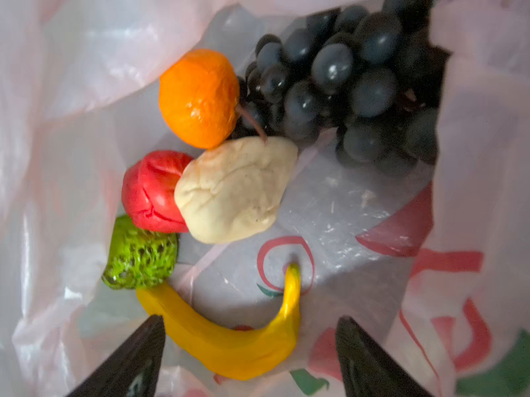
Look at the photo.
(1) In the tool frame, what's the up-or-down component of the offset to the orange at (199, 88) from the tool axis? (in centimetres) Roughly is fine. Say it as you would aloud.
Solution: up: eight centimetres
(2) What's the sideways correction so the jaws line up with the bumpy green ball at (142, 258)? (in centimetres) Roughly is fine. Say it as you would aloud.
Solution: left: nine centimetres
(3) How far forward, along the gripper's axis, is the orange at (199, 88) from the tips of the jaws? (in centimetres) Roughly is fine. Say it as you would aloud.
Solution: seven centimetres
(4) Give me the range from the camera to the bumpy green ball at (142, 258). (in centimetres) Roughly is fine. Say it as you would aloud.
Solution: nineteen centimetres
